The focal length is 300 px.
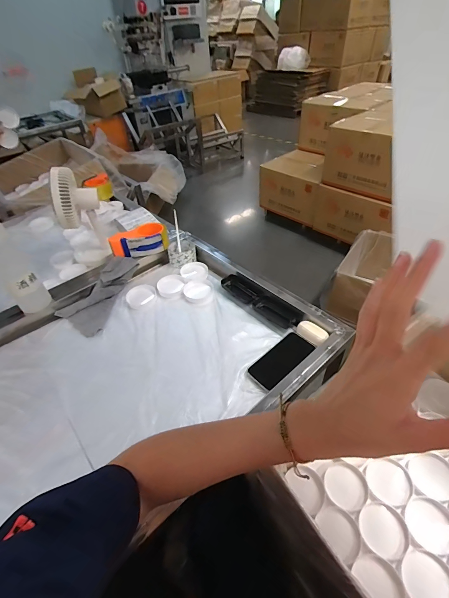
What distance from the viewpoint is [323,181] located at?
194.8 cm

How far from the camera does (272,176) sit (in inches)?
88.78

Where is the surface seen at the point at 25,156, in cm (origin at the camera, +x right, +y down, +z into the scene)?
(-108.1, -77.3, 161.6)

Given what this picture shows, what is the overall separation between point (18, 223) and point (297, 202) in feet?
5.692

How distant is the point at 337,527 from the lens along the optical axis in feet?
1.705

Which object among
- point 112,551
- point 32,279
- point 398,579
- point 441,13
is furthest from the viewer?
point 32,279

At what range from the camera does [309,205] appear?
2085mm

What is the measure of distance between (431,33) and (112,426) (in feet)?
2.114

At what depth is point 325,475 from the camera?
0.575 meters

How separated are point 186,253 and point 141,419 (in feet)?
1.574

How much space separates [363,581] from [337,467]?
160 millimetres

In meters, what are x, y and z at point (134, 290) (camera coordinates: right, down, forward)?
(-0.240, -0.022, 0.793)

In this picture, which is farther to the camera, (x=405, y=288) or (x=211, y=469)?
(x=211, y=469)

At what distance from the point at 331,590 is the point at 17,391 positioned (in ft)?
2.124

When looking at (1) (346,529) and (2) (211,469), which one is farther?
(1) (346,529)

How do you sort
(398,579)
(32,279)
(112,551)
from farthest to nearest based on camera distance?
(32,279) > (398,579) > (112,551)

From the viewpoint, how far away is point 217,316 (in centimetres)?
73.2

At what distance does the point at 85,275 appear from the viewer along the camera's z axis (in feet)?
2.841

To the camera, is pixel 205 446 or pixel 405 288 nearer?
pixel 405 288

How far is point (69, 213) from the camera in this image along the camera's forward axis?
0.798 m

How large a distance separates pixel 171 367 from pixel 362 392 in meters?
0.467

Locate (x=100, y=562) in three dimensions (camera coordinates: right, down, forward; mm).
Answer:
(-108, 230, 259)

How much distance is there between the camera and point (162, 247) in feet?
2.903
